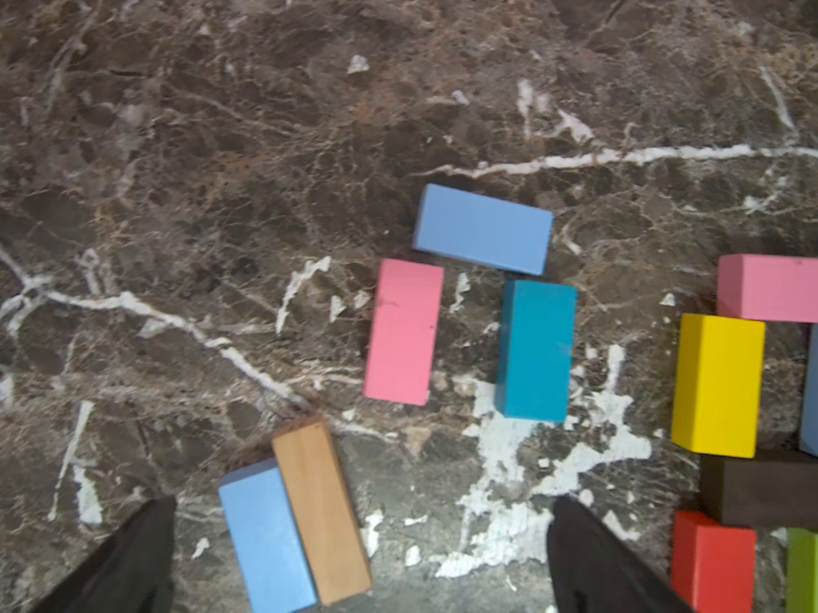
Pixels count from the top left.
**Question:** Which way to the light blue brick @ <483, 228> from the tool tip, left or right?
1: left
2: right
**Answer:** 2

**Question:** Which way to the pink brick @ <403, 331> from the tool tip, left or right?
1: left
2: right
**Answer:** 2

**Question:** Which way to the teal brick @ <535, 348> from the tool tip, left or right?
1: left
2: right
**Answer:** 2

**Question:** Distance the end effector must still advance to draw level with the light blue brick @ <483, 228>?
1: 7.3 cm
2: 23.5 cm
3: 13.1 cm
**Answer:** 3

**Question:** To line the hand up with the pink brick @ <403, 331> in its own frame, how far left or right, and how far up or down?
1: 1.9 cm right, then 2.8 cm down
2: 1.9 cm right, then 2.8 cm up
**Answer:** 1

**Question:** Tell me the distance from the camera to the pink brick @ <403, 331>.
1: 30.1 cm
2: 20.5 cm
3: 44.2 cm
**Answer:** 2

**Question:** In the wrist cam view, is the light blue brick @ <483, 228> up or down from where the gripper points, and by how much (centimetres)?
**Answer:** 1.1 cm up.

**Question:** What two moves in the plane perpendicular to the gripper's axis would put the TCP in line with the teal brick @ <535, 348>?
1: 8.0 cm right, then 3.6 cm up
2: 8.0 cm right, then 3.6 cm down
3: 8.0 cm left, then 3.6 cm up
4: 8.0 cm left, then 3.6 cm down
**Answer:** 2

